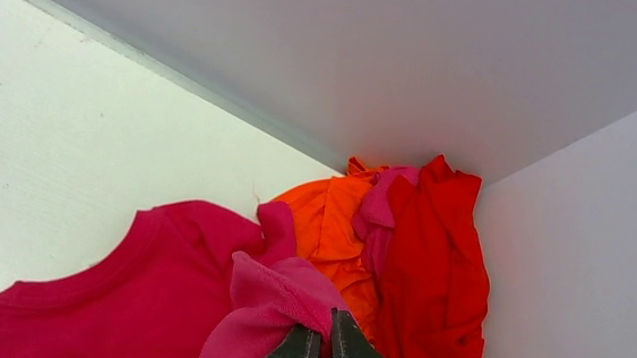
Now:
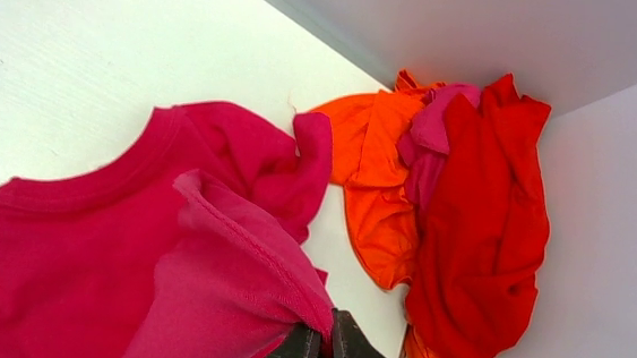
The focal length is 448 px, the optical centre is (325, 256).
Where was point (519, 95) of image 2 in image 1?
[453, 170]
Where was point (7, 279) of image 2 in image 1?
out of view
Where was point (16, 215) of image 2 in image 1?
[19, 314]
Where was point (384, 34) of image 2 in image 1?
[332, 130]
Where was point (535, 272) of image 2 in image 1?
[481, 324]
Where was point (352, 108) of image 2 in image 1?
[309, 194]
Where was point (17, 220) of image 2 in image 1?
[20, 318]
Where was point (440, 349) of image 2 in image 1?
out of view
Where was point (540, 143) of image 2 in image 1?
[475, 210]
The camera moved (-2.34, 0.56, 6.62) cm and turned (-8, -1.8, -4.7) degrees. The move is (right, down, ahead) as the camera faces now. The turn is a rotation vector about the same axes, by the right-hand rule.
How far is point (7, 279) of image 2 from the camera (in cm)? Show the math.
Same point in image 1: out of view, so can't triangulate
Depth ≈ 35.2 cm
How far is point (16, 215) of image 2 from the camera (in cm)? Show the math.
Same point in image 1: (19, 314)
Lens distortion: small
Without the rotation = (19, 314) rotated by (8, 1.8, 4.7) degrees = (39, 227)
Parallax in x = 39 - 16 = 23 px
Pixels from centre = 39 - 325 = -286 px
Depth = (focal length · move right - pixels from centre · move ahead) / parallax = (448 · (-2.34) - (-286) · 6.62) / 23 = (-1048.32 - (-1893.32)) / 23 = 845 / 23 = 36.7 cm
